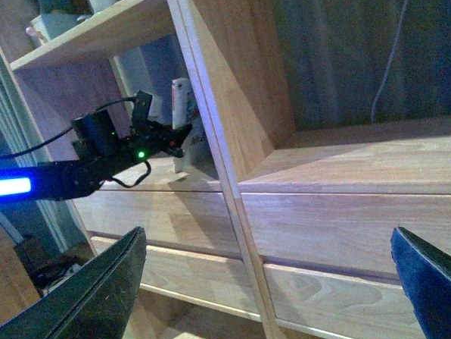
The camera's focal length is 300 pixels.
Projected onto the approach axis, the distance from the fingertips to the higher shelf board at (426, 155) comes to 311 mm.
The lateral shift required before the jaws line up with the higher shelf board at (426, 155) is 258 mm to the right.
